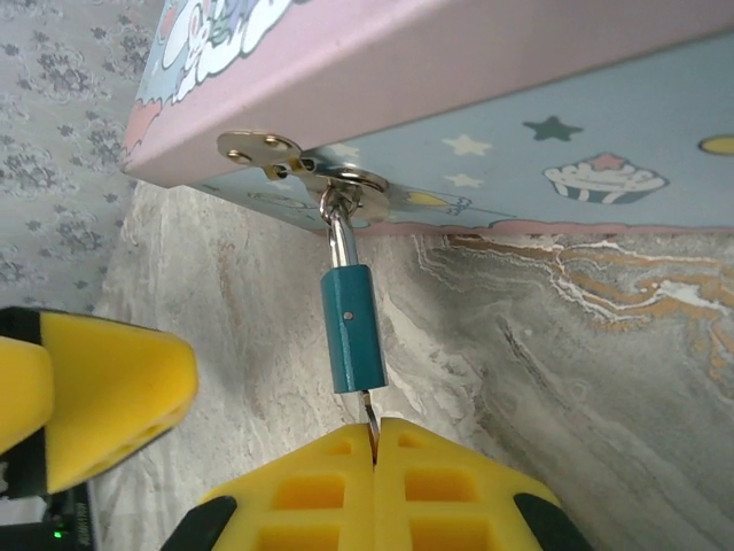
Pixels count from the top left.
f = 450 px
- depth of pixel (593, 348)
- It's about 0.092 meters away.
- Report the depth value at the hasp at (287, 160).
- It's roughly 0.087 meters from the lens.
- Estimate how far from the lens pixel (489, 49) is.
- I'd estimate 0.045 meters.
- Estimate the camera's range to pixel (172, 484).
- Approximately 0.233 meters.
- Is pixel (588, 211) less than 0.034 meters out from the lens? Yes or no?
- No.
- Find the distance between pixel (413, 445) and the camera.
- 0.081 meters or so.
